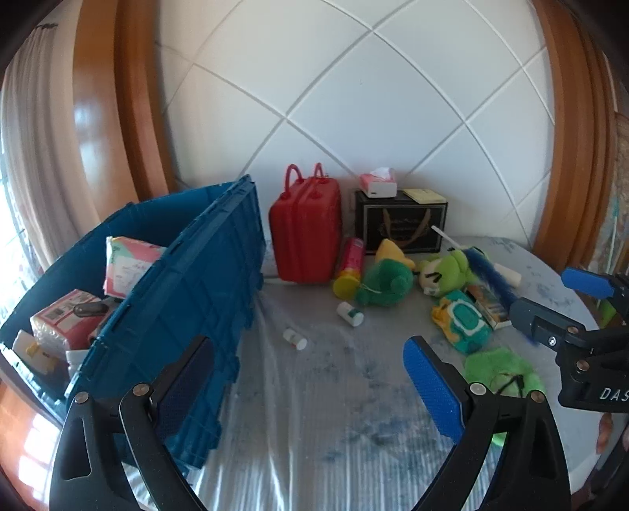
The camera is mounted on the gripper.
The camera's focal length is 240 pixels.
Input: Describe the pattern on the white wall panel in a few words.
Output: Diagonal lines forming diamonds
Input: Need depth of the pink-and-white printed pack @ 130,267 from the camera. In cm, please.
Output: ~22.9 cm
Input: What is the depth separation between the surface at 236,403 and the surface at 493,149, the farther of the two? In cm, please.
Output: ~20.8 cm
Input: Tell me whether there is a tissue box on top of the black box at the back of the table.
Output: Yes, a small pink-and-white tissue box sits on top of the black box.
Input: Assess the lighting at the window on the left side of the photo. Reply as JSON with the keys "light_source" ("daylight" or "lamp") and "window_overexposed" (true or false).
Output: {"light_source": "daylight", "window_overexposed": true}
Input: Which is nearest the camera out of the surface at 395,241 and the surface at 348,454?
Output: the surface at 348,454
